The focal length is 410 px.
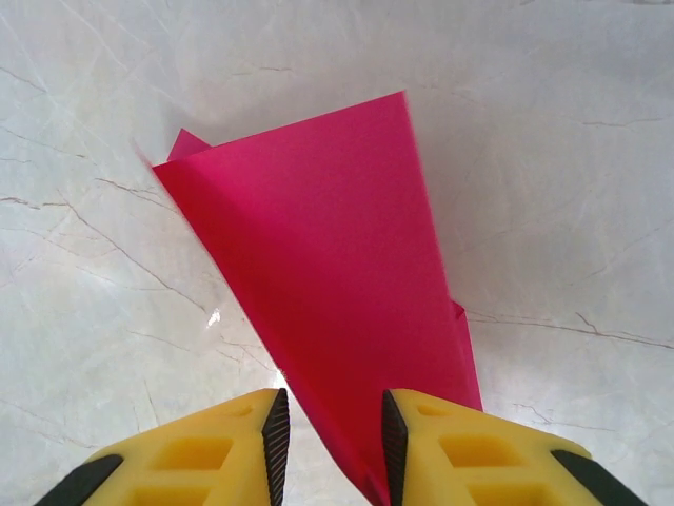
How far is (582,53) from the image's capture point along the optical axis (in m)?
0.098

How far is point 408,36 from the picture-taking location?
4.17 inches

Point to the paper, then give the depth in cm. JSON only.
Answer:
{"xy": [326, 264], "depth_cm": 11.8}

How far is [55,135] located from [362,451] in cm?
14.3

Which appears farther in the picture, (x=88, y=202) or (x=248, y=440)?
(x=88, y=202)

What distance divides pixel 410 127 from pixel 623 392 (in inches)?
3.62

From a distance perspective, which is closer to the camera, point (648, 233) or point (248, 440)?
point (248, 440)

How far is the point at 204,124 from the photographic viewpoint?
0.123 meters

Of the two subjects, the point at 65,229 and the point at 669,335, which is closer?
the point at 669,335

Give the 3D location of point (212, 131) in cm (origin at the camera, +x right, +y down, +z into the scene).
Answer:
(-3.5, -3.7, 12.2)

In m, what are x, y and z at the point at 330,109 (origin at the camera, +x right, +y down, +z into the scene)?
(0.000, -0.040, 0.114)

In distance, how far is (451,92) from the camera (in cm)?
10.6

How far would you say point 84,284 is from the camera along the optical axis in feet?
0.470

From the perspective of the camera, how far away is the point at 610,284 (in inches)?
4.19

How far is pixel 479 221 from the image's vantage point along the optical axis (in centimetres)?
11.1

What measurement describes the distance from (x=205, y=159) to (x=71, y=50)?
57 mm

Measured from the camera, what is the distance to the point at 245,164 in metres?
0.117

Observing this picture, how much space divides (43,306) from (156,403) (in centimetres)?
5.5
